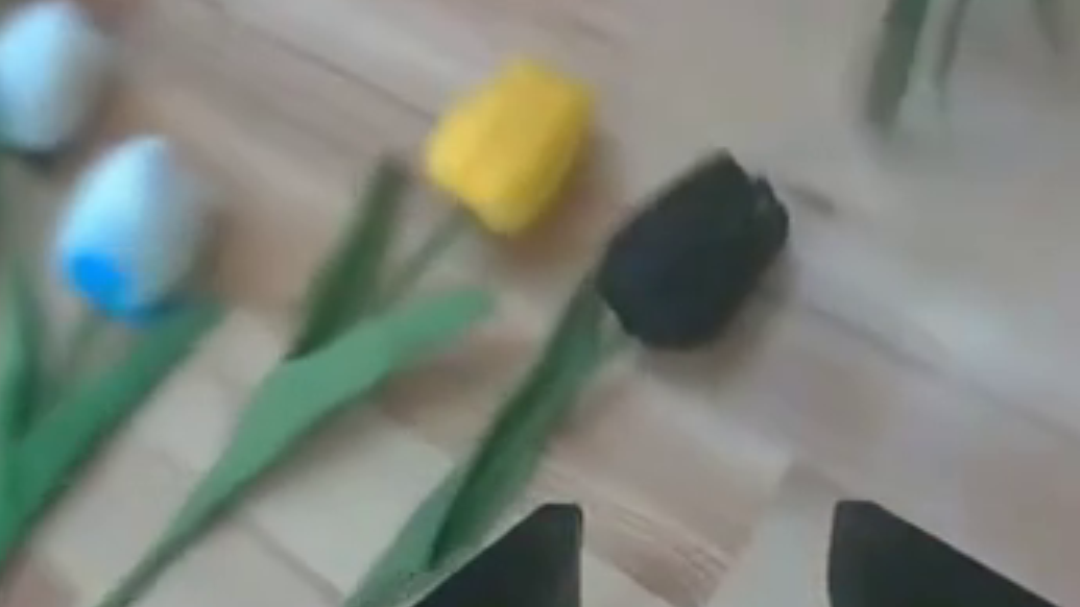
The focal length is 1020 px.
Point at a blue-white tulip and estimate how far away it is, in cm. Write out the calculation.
Position in the image: (48, 51)
Edges: (28, 5), (68, 143)
Size in pixels = sqrt((68 - 28)^2 + (143 - 5)^2) = 144 px
Actual size: about 4.3 cm
Distance = focal length * actual size / size in pixels = 1020 * 4.3 / 144 = 30.5 cm
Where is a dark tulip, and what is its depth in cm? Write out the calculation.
Position in the image: (693, 251)
Edges: (625, 327), (766, 186)
Size in pixels = sqrt((766 - 625)^2 + (327 - 186)^2) = 199 px
Actual size: about 4.5 cm
Distance = focal length * actual size / size in pixels = 1020 * 4.5 / 199 = 23.1 cm
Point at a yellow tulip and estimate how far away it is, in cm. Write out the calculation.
Position in the image: (505, 142)
Edges: (461, 206), (565, 77)
Size in pixels = sqrt((565 - 461)^2 + (206 - 77)^2) = 166 px
Actual size: about 4.1 cm
Distance = focal length * actual size / size in pixels = 1020 * 4.1 / 166 = 25.2 cm
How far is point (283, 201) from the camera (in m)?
0.294
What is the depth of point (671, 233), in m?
0.225
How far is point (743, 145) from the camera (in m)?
0.260
